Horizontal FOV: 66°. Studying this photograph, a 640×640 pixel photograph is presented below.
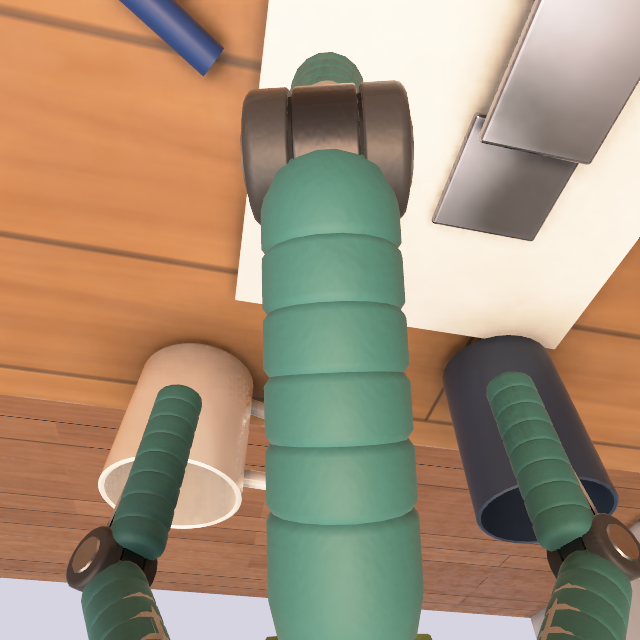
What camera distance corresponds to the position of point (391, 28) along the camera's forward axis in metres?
0.208

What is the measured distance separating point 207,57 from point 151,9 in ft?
0.088

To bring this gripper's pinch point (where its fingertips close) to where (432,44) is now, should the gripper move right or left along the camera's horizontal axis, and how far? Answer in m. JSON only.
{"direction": "right", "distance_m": 0.043}

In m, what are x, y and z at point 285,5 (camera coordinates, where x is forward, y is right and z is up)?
(0.202, -0.014, 0.129)

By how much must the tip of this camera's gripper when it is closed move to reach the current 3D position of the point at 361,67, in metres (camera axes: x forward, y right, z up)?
(0.085, 0.013, 0.111)

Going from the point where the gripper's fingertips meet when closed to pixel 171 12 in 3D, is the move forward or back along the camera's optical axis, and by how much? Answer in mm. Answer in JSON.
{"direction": "forward", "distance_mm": 71}

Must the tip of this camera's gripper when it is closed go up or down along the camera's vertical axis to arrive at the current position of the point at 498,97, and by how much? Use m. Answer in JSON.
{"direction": "up", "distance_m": 0.095}

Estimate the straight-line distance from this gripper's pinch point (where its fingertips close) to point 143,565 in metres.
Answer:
0.077

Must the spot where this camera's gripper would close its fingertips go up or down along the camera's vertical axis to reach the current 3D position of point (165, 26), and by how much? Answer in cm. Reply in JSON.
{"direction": "up", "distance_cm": 12.2}

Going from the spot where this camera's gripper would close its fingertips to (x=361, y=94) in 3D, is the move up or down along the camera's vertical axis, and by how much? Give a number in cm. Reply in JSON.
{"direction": "up", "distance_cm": 2.1}

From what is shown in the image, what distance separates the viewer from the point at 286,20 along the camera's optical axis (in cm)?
20.6

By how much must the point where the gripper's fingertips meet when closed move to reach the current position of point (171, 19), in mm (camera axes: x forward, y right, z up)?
(71, -67, 124)

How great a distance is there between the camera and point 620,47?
198 millimetres

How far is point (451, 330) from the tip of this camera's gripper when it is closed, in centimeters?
21.1

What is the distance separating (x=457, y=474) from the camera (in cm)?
186.0

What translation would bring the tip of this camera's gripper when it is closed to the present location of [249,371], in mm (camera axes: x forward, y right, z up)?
(235, -58, -39)

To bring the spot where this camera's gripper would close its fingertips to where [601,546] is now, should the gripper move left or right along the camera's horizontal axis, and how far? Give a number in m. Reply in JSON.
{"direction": "right", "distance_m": 0.055}

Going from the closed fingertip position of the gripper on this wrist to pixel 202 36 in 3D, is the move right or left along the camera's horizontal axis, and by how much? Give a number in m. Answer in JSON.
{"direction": "left", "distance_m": 0.055}
